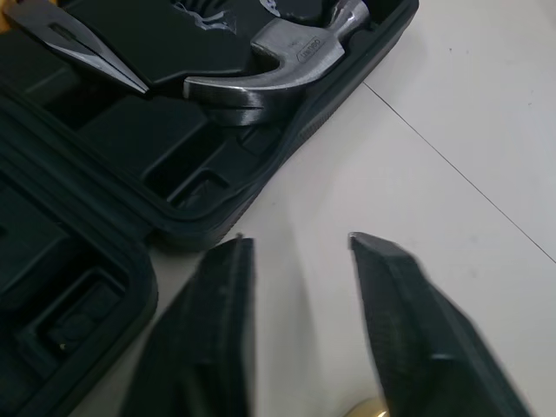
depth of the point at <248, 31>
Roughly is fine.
16 centimetres

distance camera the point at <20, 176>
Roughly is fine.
11 centimetres

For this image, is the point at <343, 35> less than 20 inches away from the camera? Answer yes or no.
Yes

